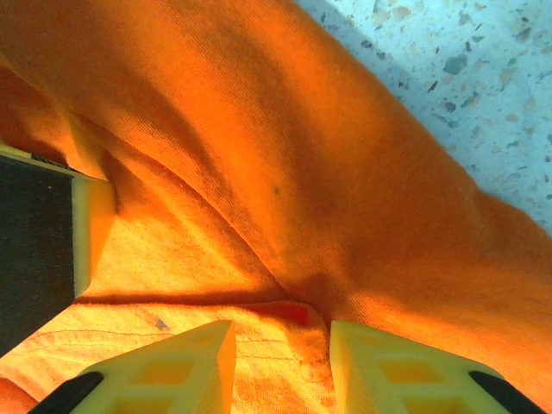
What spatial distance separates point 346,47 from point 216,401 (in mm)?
91

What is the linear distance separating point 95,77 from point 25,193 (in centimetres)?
4.3

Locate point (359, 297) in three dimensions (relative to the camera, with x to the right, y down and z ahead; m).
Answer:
(0.025, 0.026, 0.102)

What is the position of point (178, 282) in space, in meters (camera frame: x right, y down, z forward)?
(-0.035, 0.026, 0.120)

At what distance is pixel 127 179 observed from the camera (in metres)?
0.114

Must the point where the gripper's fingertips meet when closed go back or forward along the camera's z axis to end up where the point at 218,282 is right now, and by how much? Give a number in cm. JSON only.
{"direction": "forward", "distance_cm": 2.2}

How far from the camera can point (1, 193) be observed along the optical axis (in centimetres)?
7.1

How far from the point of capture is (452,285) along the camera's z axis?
93 mm

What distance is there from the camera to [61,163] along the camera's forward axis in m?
0.131

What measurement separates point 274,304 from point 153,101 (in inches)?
2.85

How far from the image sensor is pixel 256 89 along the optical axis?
3.61 inches

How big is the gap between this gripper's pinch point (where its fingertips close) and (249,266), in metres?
0.025

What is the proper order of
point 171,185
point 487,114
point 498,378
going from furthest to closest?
point 171,185
point 487,114
point 498,378

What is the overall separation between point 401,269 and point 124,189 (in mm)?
93

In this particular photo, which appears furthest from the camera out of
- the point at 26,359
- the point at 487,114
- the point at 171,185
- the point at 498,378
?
the point at 26,359

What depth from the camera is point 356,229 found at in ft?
0.315

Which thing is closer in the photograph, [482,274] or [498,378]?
[498,378]

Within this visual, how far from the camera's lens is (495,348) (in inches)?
3.74

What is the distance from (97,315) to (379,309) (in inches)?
4.40

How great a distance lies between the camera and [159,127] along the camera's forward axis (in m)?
0.100

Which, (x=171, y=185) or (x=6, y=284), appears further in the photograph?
(x=171, y=185)

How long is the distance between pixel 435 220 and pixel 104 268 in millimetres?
121

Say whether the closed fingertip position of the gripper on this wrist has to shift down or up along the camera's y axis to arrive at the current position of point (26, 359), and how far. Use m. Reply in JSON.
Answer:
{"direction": "down", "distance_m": 0.042}

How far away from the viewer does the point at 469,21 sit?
79 millimetres

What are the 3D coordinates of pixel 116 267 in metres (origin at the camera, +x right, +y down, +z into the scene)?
(-0.063, 0.022, 0.131)

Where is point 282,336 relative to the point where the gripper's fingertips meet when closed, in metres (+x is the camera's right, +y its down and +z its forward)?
(0.000, 0.004, 0.010)
